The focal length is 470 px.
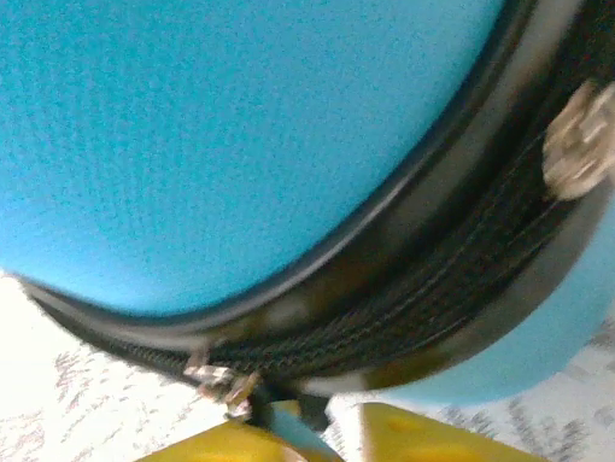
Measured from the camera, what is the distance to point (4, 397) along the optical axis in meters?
0.318

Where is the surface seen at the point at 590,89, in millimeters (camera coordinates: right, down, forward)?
(37, -19, 60)

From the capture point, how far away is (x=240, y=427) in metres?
0.078

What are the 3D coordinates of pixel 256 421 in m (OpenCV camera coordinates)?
(-0.009, 0.033, 0.080)

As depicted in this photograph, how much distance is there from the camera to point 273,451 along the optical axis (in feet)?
0.229

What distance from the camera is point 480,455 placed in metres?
0.067

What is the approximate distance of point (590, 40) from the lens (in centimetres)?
6.0

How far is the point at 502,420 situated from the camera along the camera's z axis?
13.9cm

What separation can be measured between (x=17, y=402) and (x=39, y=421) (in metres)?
0.036

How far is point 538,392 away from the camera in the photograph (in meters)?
0.137

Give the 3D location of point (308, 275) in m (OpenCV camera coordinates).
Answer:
(0.000, 0.007, 0.074)

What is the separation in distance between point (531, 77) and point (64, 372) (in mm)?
309

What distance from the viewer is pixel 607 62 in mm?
60

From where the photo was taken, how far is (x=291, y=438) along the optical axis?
0.075 meters
